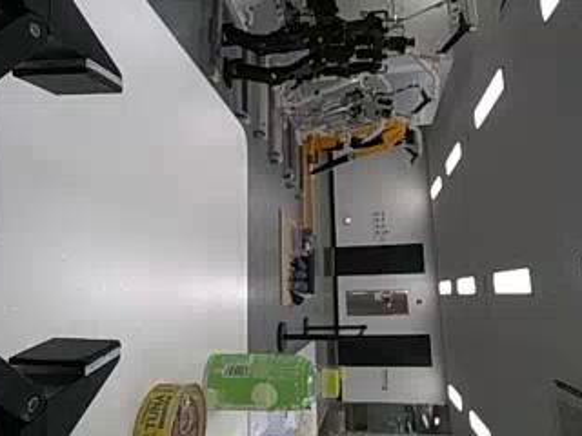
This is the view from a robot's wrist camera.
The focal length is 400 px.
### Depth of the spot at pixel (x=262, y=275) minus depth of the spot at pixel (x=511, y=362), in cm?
-96 cm

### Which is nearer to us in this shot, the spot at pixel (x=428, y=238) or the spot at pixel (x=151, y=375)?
The spot at pixel (x=151, y=375)

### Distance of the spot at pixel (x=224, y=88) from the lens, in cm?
292 cm

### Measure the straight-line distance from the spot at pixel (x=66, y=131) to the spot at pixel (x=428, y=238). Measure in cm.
873 cm

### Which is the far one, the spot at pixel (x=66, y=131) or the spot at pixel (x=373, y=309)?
The spot at pixel (x=373, y=309)

